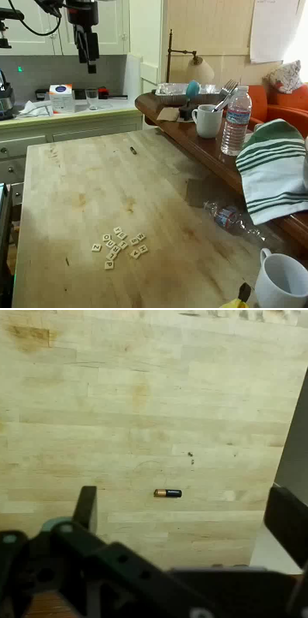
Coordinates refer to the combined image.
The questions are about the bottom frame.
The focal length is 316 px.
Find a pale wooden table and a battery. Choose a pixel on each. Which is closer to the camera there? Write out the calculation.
Pale wooden table: pixel (102, 417), depth ~ 52.1 cm
Battery: pixel (167, 493), depth ~ 60.0 cm
Depths: 52.1 < 60.0
Closer: pale wooden table
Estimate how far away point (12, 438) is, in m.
0.506
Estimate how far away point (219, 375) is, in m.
0.530
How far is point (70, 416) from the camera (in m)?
0.510
